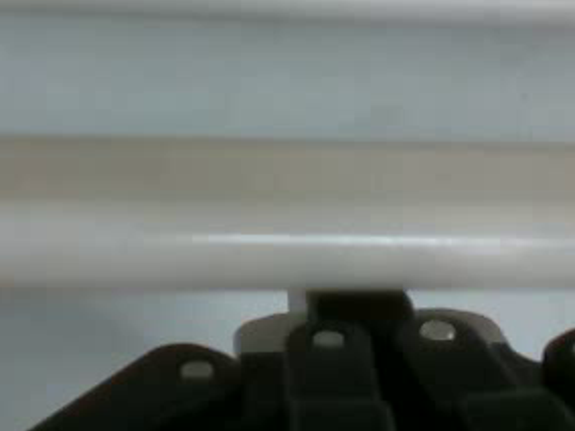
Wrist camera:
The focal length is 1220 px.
From where the picture was taken, point (x=460, y=239) is about 17.8 cm away.
The camera sees point (x=67, y=320) at a depth of 27.5 cm.
The straight-line distance between point (x=460, y=239) and point (x=551, y=49) is 15.2 cm.
The 3D distance between point (x=67, y=320) and point (x=529, y=112) comes to 12.7 cm.
Point (x=529, y=112) has a depth from the camera of 31.6 cm.
By my estimate, point (x=442, y=73) is 30.9 cm from the camera.
The 3D distance between point (x=191, y=71) and point (x=509, y=112) comes to 8.2 cm.
From the lens, point (x=191, y=71) is about 29.1 cm away.
